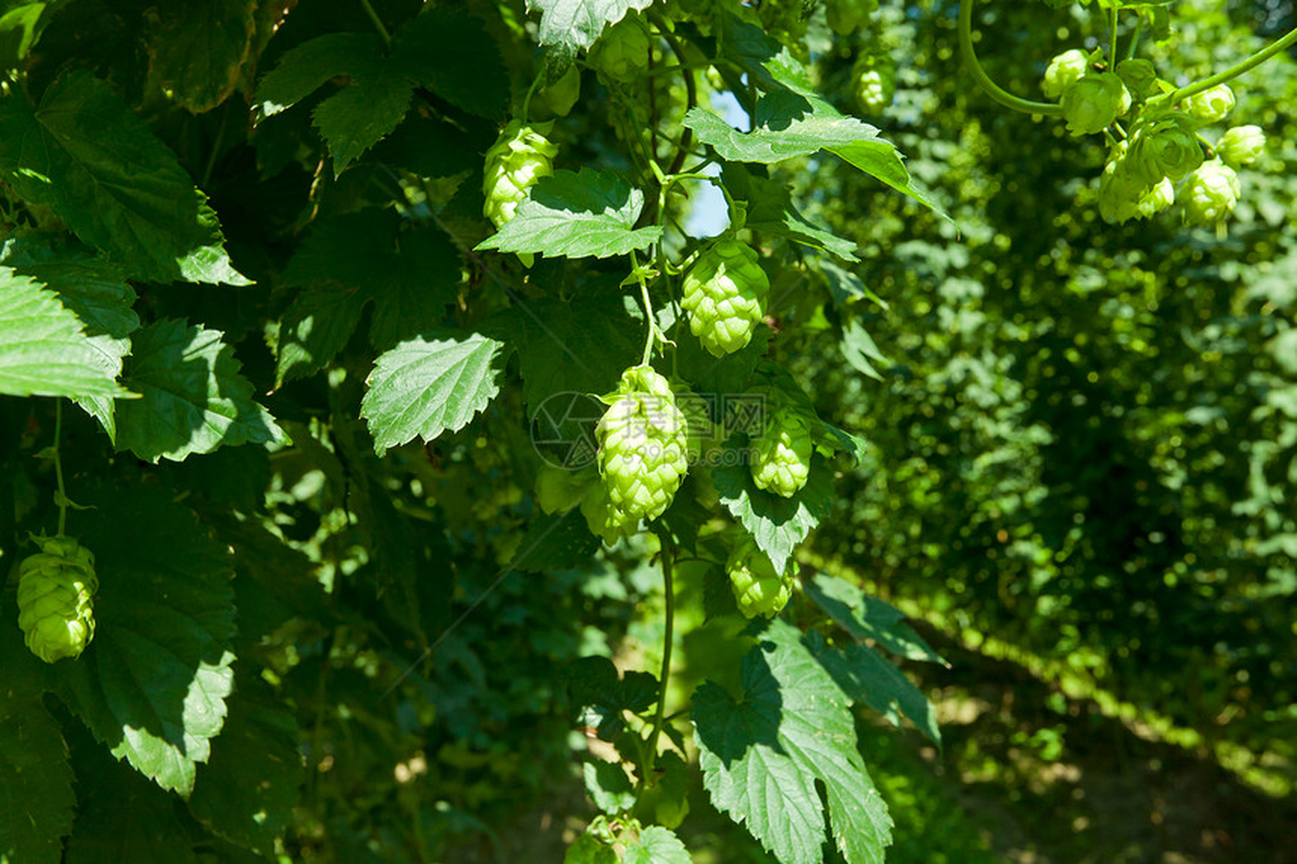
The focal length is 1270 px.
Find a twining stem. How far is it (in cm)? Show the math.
Location: (665, 655)
Edges: (647, 775), (668, 543)
Apparent span = sqrt((668 - 647)^2 + (775 - 543)^2) = 233 px
Physical span ≈ 8.5 cm
Distance from the camera = focal length * physical span / apparent span = 1270 * 8.5 / 233 = 46.3 cm
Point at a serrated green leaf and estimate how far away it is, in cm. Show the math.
Location: (156, 635)
Edges: (147, 487), (162, 786)
Apparent span = sqrt((162 - 147)^2 + (786 - 487)^2) = 299 px
Physical span ≈ 9.8 cm
Distance from the camera = focal length * physical span / apparent span = 1270 * 9.8 / 299 = 41.6 cm
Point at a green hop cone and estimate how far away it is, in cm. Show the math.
Location: (643, 445)
Edges: (637, 522), (646, 365)
Apparent span = sqrt((646 - 637)^2 + (522 - 365)^2) = 157 px
Physical span ≈ 4.4 cm
Distance from the camera = focal length * physical span / apparent span = 1270 * 4.4 / 157 = 35.6 cm
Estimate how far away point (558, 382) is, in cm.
41.2
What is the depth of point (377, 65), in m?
0.437
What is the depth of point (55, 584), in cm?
38.6
